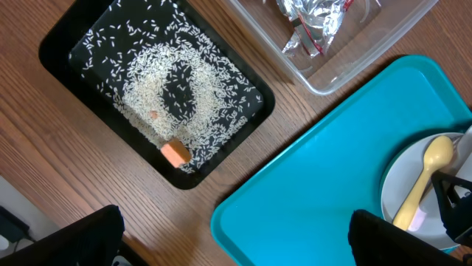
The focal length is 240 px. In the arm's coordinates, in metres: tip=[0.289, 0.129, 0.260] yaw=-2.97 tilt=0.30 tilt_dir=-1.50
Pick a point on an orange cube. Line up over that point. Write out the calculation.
Orange cube: pixel (175, 154)
Where the gripper would land: (231, 128)
Gap right in the picture ≈ -0.074 m
Gap up in the picture ≈ -0.029 m
Picture right, in the arm's axes = (cos(yaw), sin(yaw)) = (cos(-2.97), sin(-2.97)) = (-0.985, -0.171)
Picture up, in the arm's axes = (-sin(yaw), cos(yaw)) = (0.171, -0.985)
Move = gap right * picture right + gap up * picture up = -0.074 * (-0.985, -0.171) + (-0.029) * (0.171, -0.985) = (0.068, 0.041) m
Goal = tip + move = (0.289, 0.129) + (0.068, 0.041) = (0.357, 0.170) m
Distance to move = sqrt(0.068^2 + 0.041^2) = 0.079 m
Lined up before moving (within 0.02 m)? 0.079 >= 0.02, so no
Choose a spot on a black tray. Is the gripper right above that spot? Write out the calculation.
Black tray: pixel (84, 13)
Where the gripper would land: (231, 128)
Gap right in the picture ≈ -0.191 m
Gap up in the picture ≈ 0.153 m
Picture right, in the arm's axes = (cos(yaw), sin(yaw)) = (cos(-2.97), sin(-2.97)) = (-0.985, -0.171)
Picture up, in the arm's axes = (-sin(yaw), cos(yaw)) = (0.171, -0.985)
Move = gap right * picture right + gap up * picture up = -0.191 * (-0.985, -0.171) + 0.153 * (0.171, -0.985) = (0.214, -0.118) m
Goal = tip + move = (0.289, 0.129) + (0.214, -0.118) = (0.503, 0.011) m
Distance to move = sqrt(0.214^2 + (-0.118)^2) = 0.244 m
Lined up (within 0.02 m)? 0.244 >= 0.02, so no
